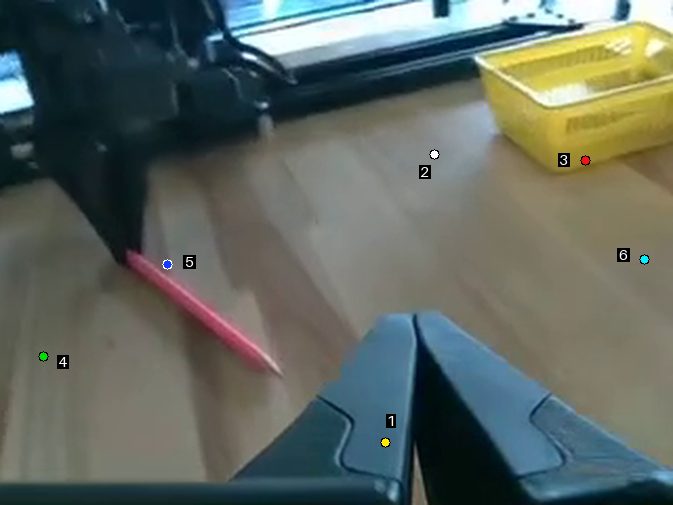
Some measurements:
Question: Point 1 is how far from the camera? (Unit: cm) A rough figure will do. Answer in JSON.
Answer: {"result_cm": 6}

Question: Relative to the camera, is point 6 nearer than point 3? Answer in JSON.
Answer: {"result": true}

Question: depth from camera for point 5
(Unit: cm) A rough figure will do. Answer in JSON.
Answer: {"result_cm": 43}

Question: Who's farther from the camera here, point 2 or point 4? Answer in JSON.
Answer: {"result": "point 2"}

